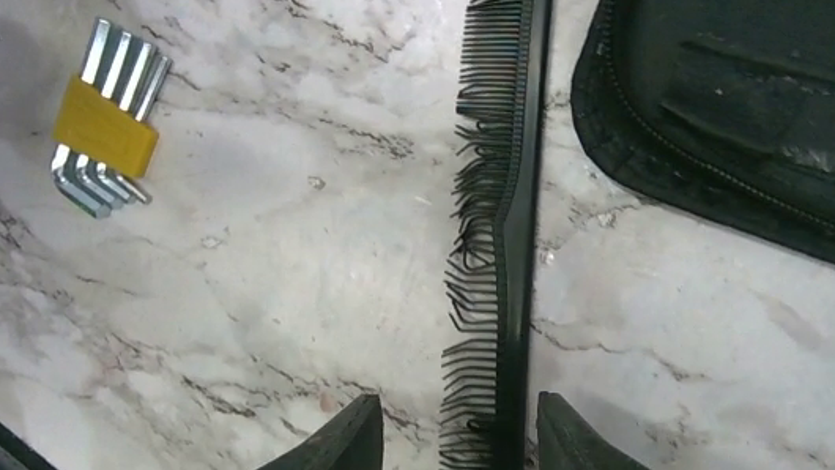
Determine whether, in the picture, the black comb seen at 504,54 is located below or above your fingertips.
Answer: above
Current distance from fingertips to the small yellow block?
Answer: 15.3 cm
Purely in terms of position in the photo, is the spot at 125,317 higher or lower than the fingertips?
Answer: higher
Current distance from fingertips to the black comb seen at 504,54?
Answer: 9.3 cm
